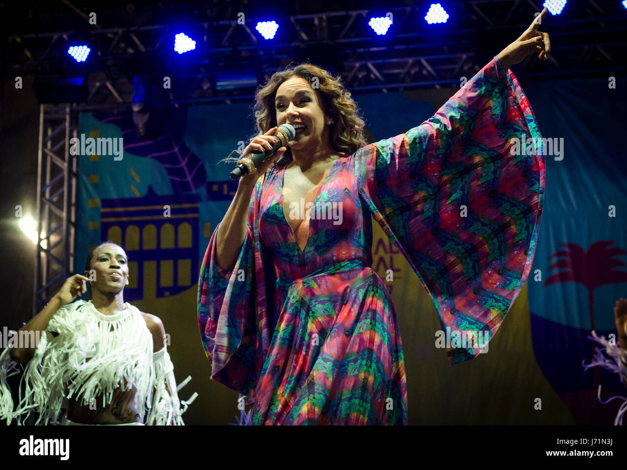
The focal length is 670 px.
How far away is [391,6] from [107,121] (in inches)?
123

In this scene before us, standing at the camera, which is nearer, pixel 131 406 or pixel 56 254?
pixel 131 406

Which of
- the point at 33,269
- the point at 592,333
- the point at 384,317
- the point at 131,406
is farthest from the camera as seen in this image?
the point at 33,269

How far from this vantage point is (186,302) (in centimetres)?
654

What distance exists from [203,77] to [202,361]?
281 cm

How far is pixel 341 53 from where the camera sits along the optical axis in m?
6.08

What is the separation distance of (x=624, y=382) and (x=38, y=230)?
5.55m

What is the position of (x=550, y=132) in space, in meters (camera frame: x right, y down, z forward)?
(2.25, -0.97, 6.35)

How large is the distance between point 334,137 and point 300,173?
0.72 feet

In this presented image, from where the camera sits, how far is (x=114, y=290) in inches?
180

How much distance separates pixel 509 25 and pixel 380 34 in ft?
3.66

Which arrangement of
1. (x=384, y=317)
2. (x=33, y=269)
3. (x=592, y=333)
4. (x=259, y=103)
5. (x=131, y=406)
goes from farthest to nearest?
1. (x=33, y=269)
2. (x=592, y=333)
3. (x=131, y=406)
4. (x=259, y=103)
5. (x=384, y=317)

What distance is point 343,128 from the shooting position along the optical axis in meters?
2.56

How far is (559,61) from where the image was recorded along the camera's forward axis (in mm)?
6413

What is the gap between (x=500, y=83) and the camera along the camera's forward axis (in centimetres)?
244

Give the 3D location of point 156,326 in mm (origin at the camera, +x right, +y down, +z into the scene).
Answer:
(-1108, 644, 4707)

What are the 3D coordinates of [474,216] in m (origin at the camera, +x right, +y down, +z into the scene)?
(0.62, -0.07, 2.55)

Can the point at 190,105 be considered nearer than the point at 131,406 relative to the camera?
No

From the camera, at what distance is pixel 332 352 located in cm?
215

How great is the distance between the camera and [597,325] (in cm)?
607

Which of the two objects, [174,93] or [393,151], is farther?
[174,93]

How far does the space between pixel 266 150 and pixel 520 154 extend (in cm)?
98

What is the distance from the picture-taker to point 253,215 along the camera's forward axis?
2.44 m
